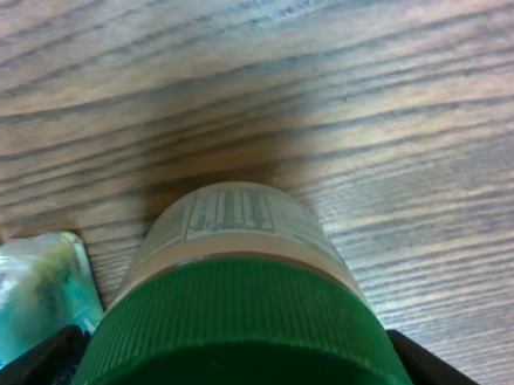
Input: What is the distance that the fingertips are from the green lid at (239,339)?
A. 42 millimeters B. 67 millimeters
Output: A
